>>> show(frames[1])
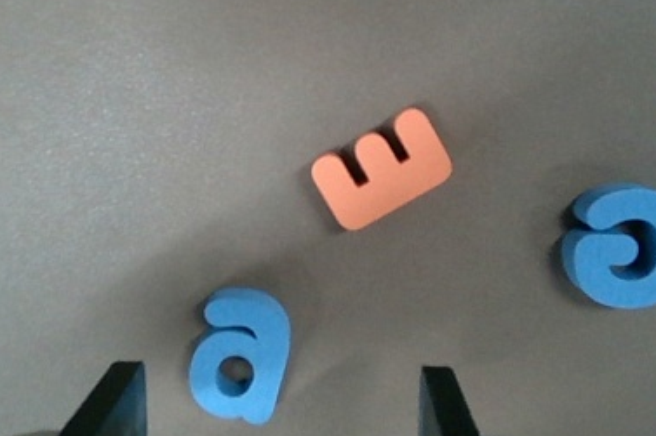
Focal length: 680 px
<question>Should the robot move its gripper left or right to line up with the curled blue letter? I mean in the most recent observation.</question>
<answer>right</answer>
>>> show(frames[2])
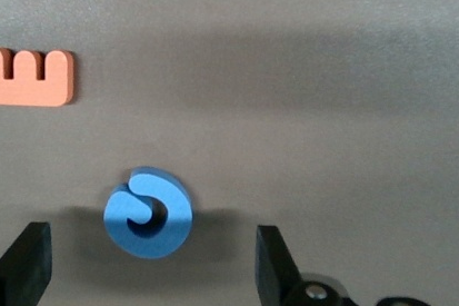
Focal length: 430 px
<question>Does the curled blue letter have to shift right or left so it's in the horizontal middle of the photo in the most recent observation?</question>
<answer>right</answer>
